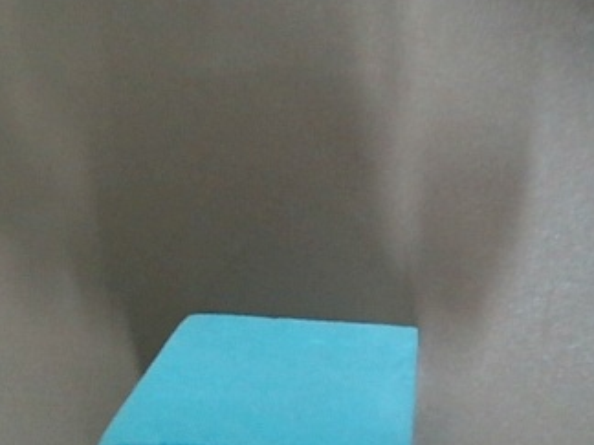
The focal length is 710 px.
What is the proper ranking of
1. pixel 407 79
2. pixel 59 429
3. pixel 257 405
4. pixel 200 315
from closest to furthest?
pixel 257 405, pixel 407 79, pixel 200 315, pixel 59 429

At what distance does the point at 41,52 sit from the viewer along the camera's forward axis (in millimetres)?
174

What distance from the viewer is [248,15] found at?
0.16m

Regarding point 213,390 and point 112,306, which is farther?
point 112,306

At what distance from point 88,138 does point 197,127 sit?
2.8cm

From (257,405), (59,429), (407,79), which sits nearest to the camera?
(257,405)

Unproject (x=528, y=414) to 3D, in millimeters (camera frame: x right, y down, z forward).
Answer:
(58, 48, 175)

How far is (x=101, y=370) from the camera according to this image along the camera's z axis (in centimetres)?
19.4

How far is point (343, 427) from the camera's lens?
0.13 meters

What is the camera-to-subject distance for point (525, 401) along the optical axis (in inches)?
6.84

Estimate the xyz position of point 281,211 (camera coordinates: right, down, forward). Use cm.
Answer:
(-0.4, -0.2, 17.3)

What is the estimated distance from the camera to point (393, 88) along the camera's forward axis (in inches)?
6.32

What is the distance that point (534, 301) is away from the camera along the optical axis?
167 millimetres

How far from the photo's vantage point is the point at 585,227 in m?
0.16

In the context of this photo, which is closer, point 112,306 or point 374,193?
point 374,193

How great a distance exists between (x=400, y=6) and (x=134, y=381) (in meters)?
0.12

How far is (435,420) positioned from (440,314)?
0.03m

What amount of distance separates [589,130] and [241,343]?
9.1 cm

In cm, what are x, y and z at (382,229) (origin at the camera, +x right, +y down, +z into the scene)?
(2.0, 0.2, 16.9)

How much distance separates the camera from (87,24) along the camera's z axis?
17.0cm

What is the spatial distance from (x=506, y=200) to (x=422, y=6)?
0.05 meters

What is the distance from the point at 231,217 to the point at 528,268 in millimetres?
72

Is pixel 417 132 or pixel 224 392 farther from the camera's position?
pixel 417 132
